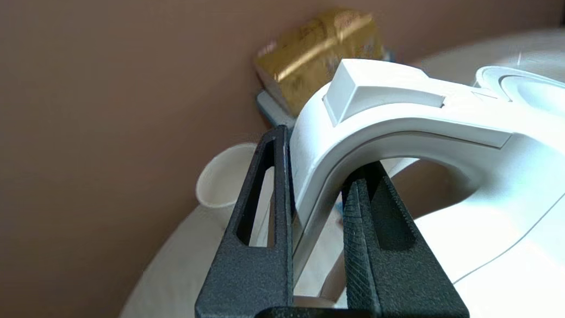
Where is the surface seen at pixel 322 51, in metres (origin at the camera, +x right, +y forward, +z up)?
(0.050, 0.442, 0.134)

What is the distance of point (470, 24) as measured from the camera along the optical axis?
0.651 metres

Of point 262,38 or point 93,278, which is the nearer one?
point 262,38

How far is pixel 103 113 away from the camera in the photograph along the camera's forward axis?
0.456 m

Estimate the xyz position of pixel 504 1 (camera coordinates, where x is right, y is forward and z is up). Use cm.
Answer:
(41.4, 65.7, 29.4)

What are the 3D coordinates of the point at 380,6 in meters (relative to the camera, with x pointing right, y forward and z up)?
(0.152, 0.549, 0.237)

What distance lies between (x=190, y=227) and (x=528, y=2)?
2.472 feet

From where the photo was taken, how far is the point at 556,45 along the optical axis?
0.495 m

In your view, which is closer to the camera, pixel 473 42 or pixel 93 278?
pixel 93 278

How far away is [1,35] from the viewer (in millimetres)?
369

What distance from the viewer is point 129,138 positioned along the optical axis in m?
0.488

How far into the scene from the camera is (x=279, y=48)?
1.591ft

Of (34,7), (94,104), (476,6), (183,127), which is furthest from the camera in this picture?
(476,6)

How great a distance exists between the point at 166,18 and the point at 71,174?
24.4cm

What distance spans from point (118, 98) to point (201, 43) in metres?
0.127

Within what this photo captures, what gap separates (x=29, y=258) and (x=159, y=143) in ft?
0.828

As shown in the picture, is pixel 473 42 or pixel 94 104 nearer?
pixel 94 104

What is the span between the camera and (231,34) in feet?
1.555

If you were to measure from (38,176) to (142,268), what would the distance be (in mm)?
237

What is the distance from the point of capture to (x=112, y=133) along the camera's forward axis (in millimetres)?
475

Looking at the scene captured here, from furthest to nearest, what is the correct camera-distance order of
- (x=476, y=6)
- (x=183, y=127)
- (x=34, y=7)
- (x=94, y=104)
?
(x=476, y=6) → (x=183, y=127) → (x=94, y=104) → (x=34, y=7)

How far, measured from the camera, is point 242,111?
0.544 metres

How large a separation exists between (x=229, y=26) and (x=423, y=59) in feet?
1.225
